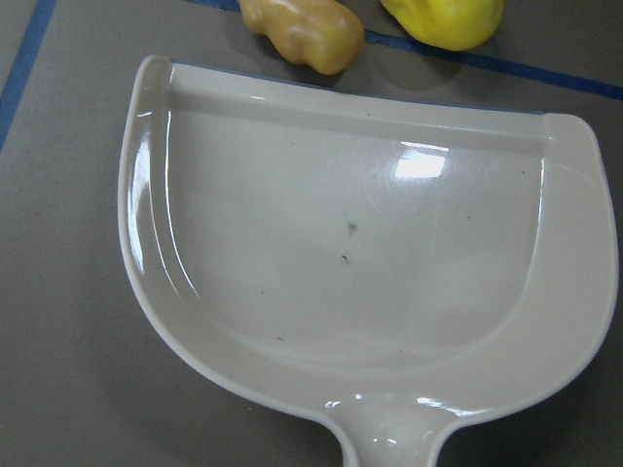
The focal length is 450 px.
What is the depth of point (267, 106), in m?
0.244
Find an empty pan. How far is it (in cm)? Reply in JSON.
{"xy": [359, 263], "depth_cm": 23.2}
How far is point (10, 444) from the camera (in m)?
0.193
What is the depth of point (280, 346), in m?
0.216
